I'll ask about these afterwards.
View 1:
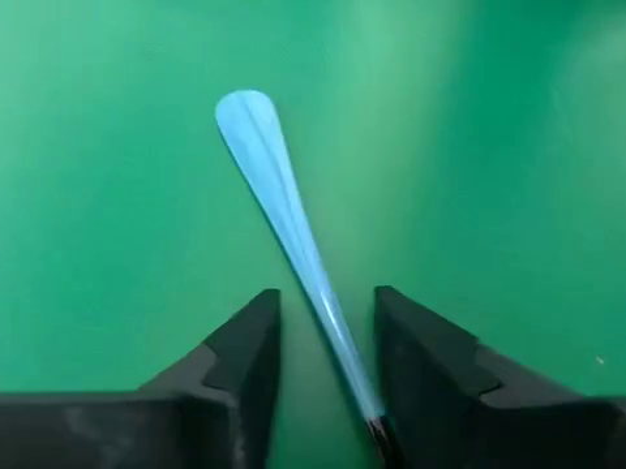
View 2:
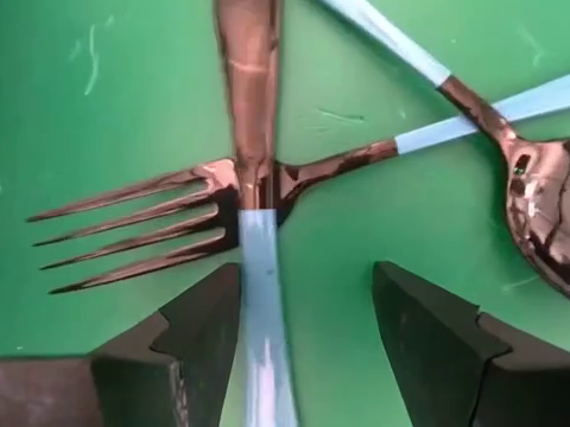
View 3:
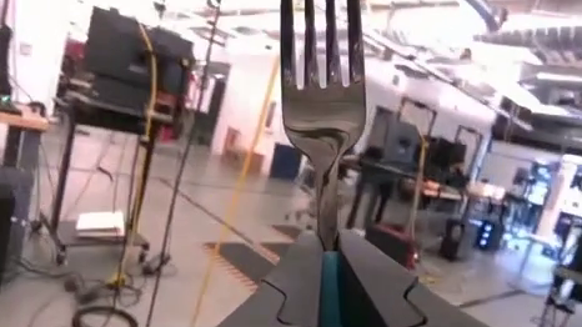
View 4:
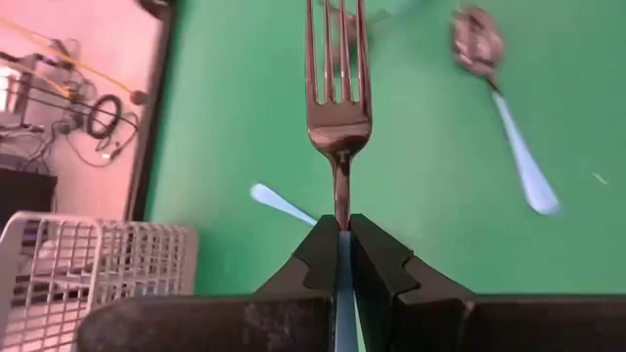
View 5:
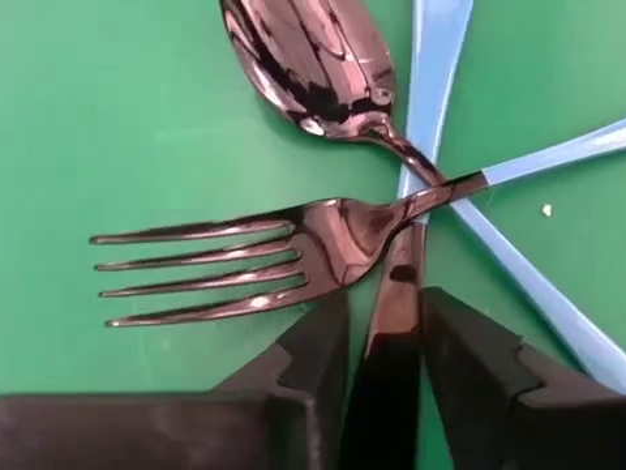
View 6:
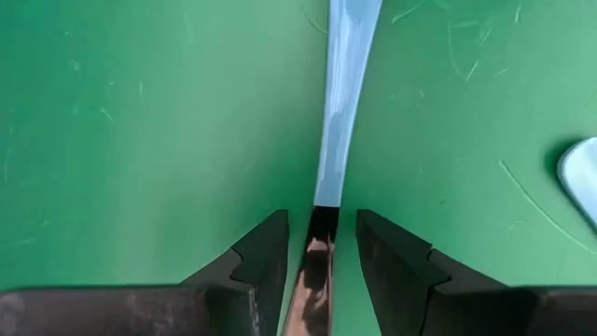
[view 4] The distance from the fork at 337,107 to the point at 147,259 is 0.313m.
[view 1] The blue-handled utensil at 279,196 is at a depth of 0.110m.
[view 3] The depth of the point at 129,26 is 2.356m.
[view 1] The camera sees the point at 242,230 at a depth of 0.106m.
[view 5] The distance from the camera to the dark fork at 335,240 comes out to 0.098m.
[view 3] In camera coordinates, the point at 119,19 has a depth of 2.329m.
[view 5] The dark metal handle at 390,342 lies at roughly 0.093m from the camera.
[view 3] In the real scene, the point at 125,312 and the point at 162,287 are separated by 0.378m, point to point.
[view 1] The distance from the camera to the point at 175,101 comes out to 0.116m.
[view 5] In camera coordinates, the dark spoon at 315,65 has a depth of 0.102m.
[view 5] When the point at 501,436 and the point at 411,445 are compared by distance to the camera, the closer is the point at 501,436.
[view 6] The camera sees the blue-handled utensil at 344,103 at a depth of 0.099m.
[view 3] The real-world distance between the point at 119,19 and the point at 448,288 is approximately 3.282m.
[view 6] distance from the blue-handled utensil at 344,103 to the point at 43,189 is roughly 0.105m
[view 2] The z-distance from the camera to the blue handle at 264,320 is 0.105m.
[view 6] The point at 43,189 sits 0.101m from the camera.
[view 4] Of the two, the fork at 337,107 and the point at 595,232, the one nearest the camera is the fork at 337,107.
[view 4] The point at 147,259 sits 0.335m from the camera.
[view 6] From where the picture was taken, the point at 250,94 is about 0.100m away.
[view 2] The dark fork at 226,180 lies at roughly 0.105m from the camera.
